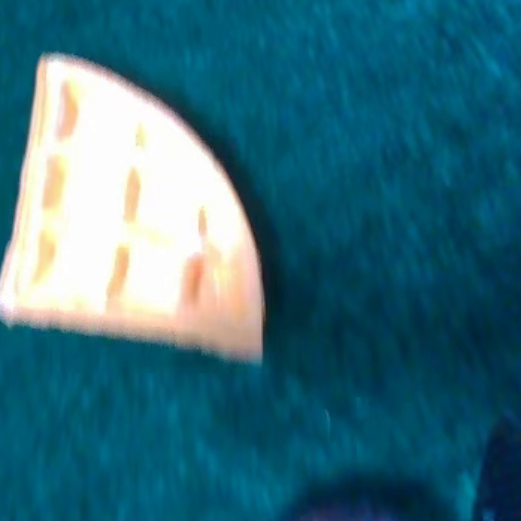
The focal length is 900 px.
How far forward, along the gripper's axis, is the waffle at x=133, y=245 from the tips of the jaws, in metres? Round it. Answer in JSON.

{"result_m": 0.16}

